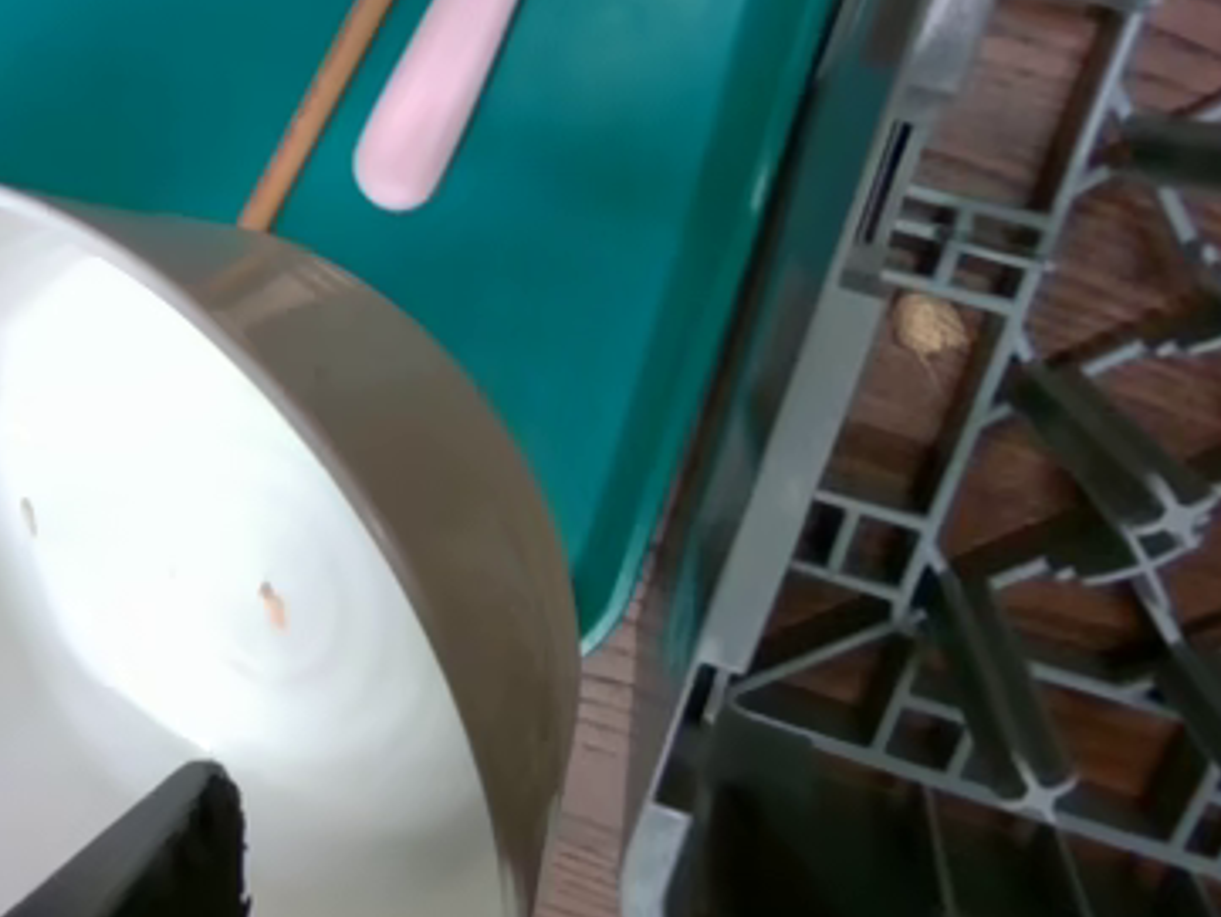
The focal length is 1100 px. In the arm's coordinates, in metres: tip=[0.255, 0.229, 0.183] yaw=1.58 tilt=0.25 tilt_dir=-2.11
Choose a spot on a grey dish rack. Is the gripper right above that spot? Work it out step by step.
Grey dish rack: at (1212, 905)
Going straight down, the gripper lands at: (639, 343)
Error right in the picture ~ 0.141 m
Error up in the picture ~ -0.119 m
Picture right, in the arm's axes = (cos(yaw), sin(yaw)) = (cos(1.58), sin(1.58)) = (-0.009, 1.000)
Picture up, in the arm's axes = (-sin(yaw), cos(yaw)) = (-1.000, -0.009)
Move = error right * picture right + error up * picture up = 0.141 * (-0.009, 1.000) + (-0.119) * (-1.000, -0.009) = (0.118, 0.142) m
New position = tip + move = (0.255, 0.229) + (0.118, 0.142) = (0.373, 0.371) m
Distance to move = sqrt(0.118**2 + 0.142**2) = 0.185 m
Lined up (within 0.02 m)? 0.185 >= 0.02, so no
